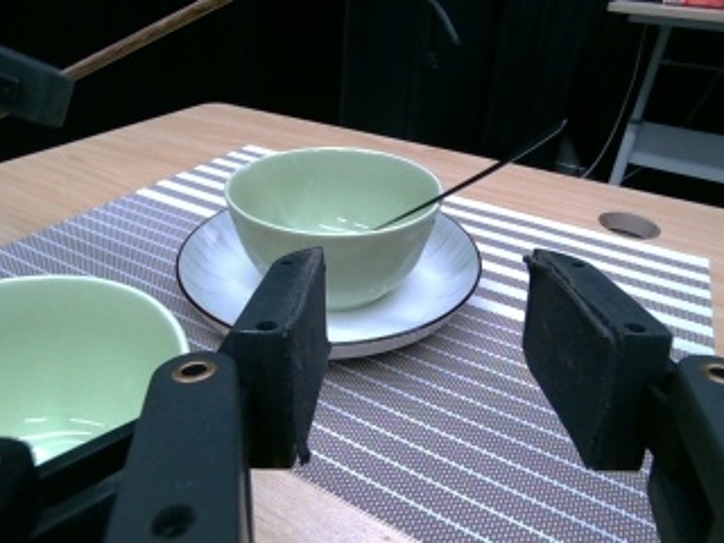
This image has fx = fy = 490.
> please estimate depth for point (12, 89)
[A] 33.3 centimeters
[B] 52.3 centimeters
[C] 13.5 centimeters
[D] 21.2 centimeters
[D] 21.2 centimeters
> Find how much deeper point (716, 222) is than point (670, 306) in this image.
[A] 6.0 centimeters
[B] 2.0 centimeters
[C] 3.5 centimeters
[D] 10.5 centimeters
[D] 10.5 centimeters
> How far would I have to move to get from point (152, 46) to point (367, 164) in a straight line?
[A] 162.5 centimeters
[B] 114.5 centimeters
[B] 114.5 centimeters
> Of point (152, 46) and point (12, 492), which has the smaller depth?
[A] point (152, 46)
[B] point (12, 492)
[B] point (12, 492)
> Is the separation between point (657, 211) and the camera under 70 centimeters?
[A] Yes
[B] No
[A] Yes
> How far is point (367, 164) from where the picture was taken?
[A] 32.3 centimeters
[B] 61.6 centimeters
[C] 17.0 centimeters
[A] 32.3 centimeters
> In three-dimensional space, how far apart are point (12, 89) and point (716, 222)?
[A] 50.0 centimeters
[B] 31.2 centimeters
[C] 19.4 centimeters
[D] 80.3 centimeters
[A] 50.0 centimeters
